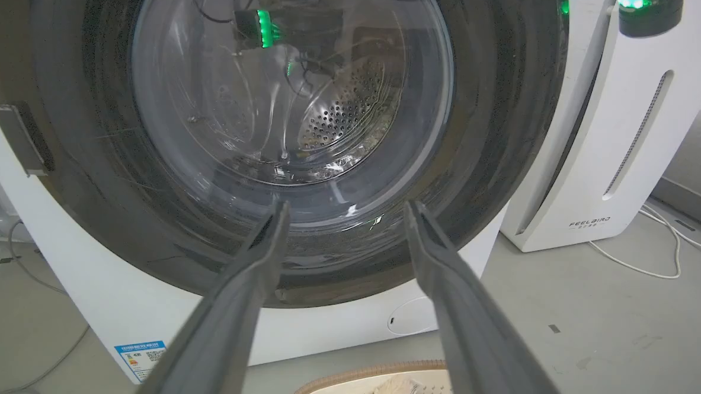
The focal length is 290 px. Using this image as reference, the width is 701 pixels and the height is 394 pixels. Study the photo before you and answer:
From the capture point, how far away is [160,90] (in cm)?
27.4

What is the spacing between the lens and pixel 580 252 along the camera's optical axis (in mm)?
807

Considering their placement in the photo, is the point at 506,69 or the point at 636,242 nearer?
the point at 506,69

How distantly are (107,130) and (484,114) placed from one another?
369mm

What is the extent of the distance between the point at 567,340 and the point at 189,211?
743 mm

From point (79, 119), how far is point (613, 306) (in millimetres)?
1001

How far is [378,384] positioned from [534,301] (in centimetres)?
48.5

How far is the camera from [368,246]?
37.5cm

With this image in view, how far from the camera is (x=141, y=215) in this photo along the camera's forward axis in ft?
0.937

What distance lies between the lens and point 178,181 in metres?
0.310

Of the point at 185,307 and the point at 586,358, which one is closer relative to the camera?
the point at 185,307

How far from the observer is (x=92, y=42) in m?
0.218

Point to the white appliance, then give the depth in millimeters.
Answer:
(586, 182), 664 millimeters

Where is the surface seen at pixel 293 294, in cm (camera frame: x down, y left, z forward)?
(12.6, 7.4, 37.4)

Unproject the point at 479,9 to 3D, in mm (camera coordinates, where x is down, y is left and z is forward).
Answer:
(-175, -120, 258)

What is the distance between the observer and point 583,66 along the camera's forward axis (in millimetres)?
551

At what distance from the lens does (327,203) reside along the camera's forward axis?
388mm
